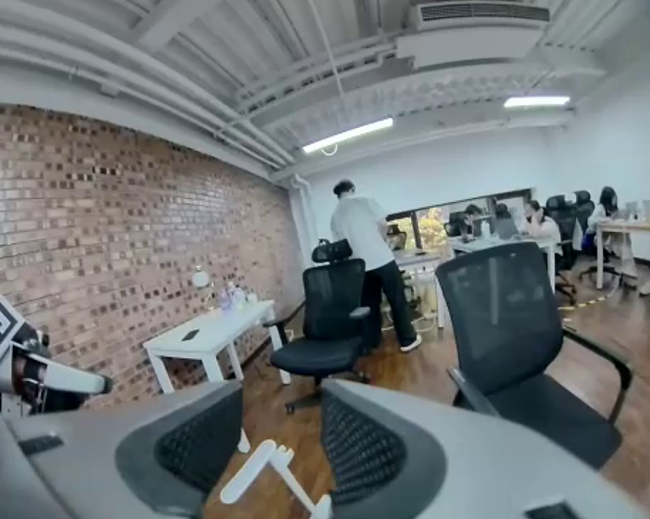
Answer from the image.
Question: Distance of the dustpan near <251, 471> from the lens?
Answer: Looks like 235 mm.

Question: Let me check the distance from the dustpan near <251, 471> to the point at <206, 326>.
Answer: Straight line: 1203 mm.

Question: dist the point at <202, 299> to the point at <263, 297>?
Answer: They're about 1042 mm apart.

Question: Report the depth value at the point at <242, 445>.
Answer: Estimated at 947 mm.

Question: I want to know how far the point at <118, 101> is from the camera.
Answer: The depth is 984 mm.

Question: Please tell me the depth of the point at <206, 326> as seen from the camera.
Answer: I'd say 1229 mm.

